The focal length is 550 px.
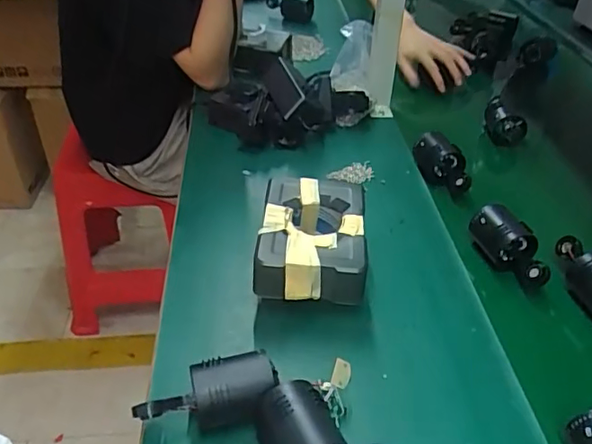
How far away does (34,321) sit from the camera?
1.662m

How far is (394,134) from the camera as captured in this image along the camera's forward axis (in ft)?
3.032

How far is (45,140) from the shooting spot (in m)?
1.965

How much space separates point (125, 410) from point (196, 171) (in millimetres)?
752

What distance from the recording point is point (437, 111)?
112.6cm

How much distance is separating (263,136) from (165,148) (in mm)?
392

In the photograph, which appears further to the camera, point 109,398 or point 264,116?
point 109,398

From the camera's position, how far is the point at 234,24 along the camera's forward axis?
921 millimetres

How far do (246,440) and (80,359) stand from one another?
1.211 metres

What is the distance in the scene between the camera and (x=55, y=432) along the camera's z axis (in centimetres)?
128.9

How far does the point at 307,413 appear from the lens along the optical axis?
0.416 meters

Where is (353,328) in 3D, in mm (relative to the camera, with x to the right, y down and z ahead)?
(60, 111, 564)

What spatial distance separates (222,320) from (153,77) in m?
0.505

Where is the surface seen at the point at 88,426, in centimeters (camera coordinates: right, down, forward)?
(-49.7, 49.0, 130.3)

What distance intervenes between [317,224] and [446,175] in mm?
284

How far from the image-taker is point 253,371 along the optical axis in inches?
17.64

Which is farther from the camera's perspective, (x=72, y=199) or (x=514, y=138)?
(x=72, y=199)

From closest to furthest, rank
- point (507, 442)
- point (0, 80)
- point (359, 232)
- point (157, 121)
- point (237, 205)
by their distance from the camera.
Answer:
point (507, 442)
point (359, 232)
point (237, 205)
point (157, 121)
point (0, 80)

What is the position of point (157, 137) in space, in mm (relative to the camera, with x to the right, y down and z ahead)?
(-287, -176, 1150)

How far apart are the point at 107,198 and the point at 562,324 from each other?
1055 mm

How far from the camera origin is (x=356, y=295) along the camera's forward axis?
0.547 metres

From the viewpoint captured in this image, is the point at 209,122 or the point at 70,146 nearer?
the point at 209,122

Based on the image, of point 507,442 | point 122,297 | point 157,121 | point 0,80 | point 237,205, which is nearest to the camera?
point 507,442
